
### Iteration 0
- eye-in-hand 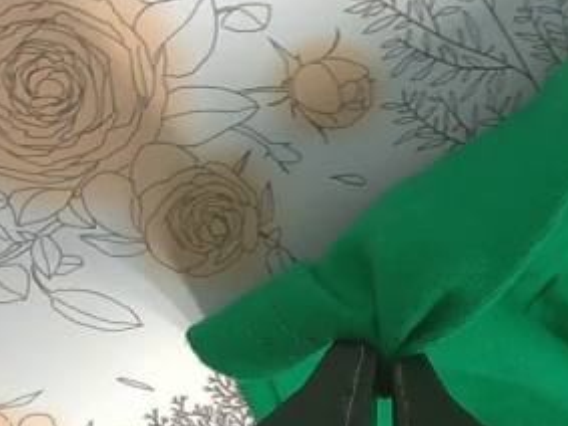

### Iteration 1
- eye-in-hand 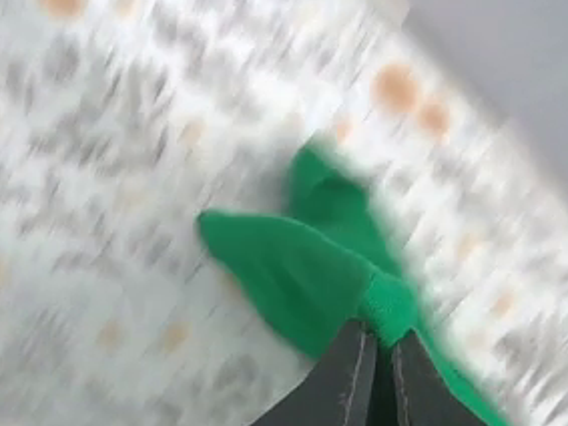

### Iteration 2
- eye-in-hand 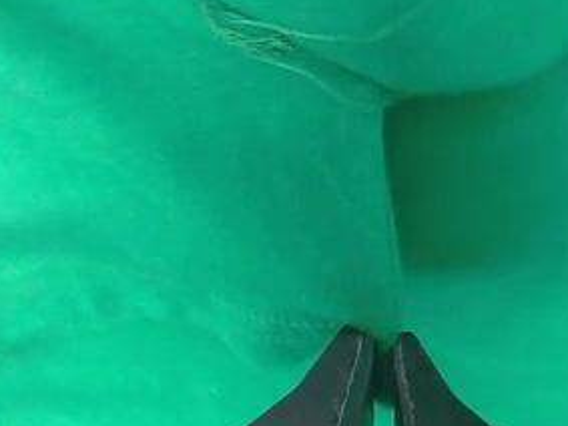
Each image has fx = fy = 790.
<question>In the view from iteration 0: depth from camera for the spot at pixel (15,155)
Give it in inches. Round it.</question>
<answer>6</answer>
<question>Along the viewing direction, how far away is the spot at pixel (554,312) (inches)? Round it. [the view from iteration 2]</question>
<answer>7</answer>
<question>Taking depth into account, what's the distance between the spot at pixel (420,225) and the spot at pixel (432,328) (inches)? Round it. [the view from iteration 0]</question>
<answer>1</answer>
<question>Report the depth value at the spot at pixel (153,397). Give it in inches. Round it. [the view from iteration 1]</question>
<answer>20</answer>
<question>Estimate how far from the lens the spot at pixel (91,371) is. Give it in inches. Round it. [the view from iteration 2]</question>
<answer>9</answer>
